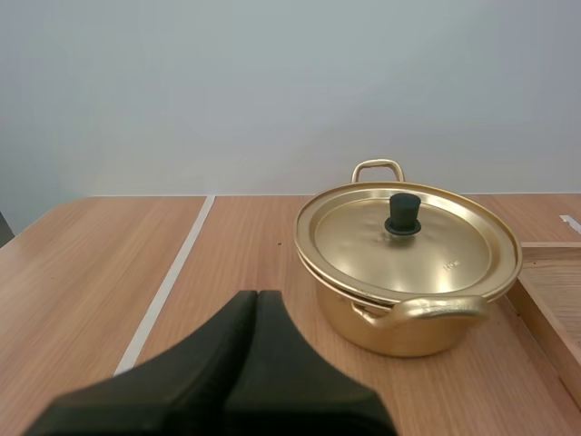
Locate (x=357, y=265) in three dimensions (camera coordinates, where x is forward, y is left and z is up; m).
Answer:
(0.248, -0.042, -0.034)

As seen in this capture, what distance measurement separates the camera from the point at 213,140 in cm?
46.2

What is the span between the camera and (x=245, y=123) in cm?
44.8

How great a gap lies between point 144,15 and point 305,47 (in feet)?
0.596

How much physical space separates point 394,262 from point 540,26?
0.334 metres

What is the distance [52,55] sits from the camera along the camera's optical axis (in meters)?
0.414

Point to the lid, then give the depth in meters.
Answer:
(408, 242), 0.259 meters

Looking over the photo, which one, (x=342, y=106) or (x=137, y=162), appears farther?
(x=137, y=162)

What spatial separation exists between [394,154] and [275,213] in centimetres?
17.2

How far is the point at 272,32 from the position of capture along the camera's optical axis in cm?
39.2

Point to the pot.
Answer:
[399, 328]

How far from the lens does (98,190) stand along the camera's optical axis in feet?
1.669

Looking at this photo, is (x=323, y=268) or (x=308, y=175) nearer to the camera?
(x=323, y=268)

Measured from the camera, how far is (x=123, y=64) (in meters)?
0.416

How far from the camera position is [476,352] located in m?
0.265

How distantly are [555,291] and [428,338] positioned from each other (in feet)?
0.501

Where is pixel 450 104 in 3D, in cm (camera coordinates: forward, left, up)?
(42.3, -18.5, 13.6)

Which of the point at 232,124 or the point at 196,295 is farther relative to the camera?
the point at 232,124

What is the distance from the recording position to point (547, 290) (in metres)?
0.306
